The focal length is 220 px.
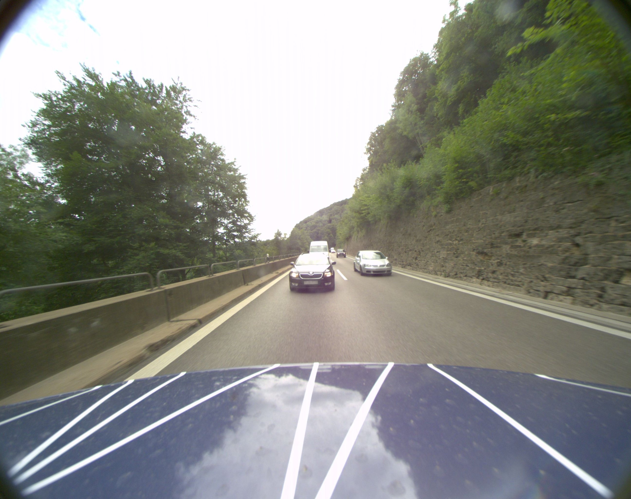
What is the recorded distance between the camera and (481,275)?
830 centimetres

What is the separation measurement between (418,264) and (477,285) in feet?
17.7

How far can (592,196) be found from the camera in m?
5.30

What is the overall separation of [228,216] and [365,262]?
1905 cm

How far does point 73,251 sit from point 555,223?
26106 millimetres

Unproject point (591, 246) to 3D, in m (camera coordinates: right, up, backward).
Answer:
(6.31, 0.12, -5.08)

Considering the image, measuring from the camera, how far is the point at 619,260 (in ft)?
15.1

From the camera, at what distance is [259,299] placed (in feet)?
26.2

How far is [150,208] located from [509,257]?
2171 centimetres

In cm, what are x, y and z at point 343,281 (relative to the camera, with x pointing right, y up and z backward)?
(135, -150, -1127)

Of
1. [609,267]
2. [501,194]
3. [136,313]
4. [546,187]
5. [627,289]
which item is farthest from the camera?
[501,194]

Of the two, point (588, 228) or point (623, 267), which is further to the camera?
point (588, 228)

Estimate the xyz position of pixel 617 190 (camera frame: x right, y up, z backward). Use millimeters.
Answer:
(6594, 1347, -4863)

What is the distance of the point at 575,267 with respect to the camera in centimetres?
533

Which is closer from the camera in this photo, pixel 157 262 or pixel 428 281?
pixel 428 281

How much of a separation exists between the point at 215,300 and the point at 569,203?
10.3 metres

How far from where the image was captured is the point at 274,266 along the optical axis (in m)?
16.5

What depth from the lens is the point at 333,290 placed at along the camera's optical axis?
907 cm

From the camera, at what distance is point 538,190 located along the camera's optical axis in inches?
265

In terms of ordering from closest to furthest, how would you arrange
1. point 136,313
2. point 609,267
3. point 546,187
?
point 136,313 → point 609,267 → point 546,187

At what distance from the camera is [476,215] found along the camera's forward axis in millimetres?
9255

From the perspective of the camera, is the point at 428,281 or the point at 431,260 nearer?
the point at 428,281

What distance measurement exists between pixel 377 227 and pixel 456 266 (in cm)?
1746
